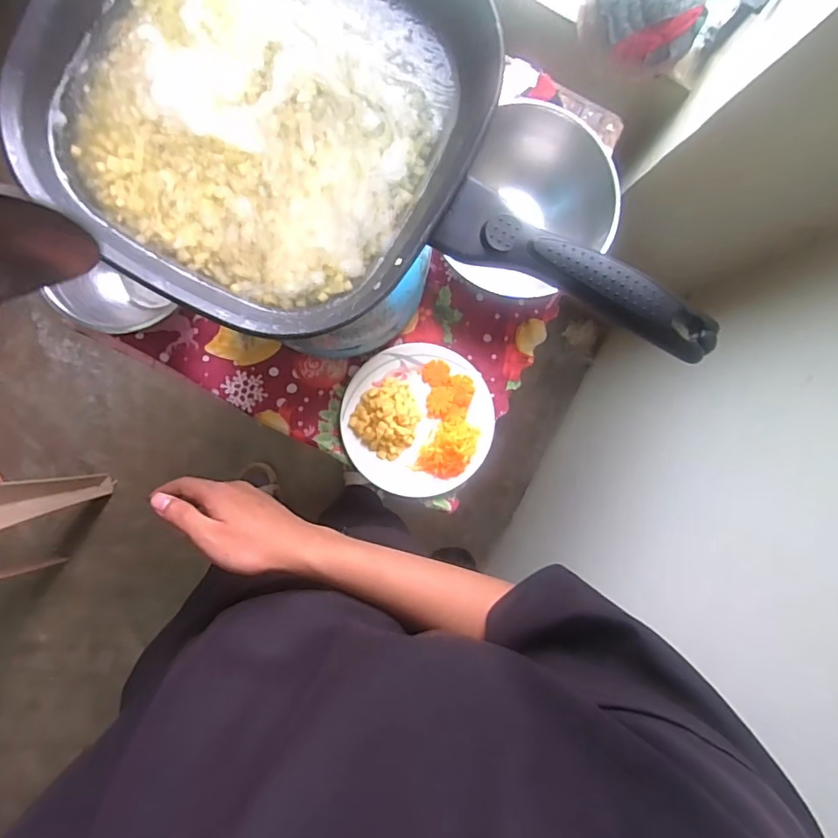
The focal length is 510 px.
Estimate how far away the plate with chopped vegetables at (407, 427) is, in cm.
71.1
